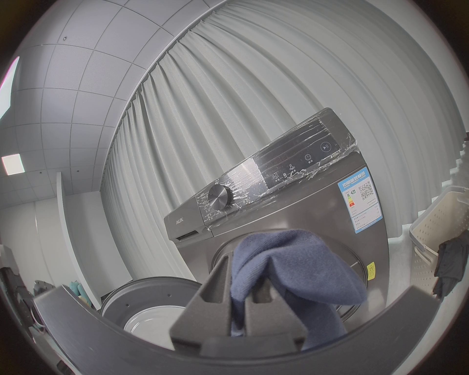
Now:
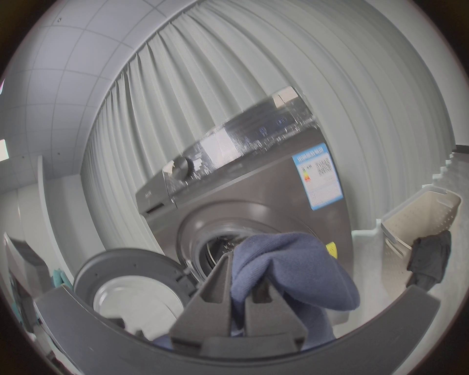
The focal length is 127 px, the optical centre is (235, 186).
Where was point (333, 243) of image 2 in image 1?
[373, 263]
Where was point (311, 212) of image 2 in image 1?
[355, 235]
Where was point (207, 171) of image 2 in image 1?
[248, 200]
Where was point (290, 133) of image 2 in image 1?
[335, 159]
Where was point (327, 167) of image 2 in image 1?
[369, 190]
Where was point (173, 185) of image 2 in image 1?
[209, 213]
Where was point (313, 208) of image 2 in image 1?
[356, 231]
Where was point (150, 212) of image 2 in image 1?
[182, 238]
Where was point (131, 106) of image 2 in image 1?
[149, 126]
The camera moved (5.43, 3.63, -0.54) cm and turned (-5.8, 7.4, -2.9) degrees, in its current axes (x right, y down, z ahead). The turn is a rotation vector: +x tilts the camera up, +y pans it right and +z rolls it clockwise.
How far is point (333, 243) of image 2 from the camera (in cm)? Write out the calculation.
In image 1: (373, 263)
Lens distortion: too large to triangulate
Depth by eye: about 21.8 cm
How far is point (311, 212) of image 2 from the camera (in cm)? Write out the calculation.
In image 1: (355, 235)
Lens distortion: too large to triangulate
Depth by eye: about 22.5 cm
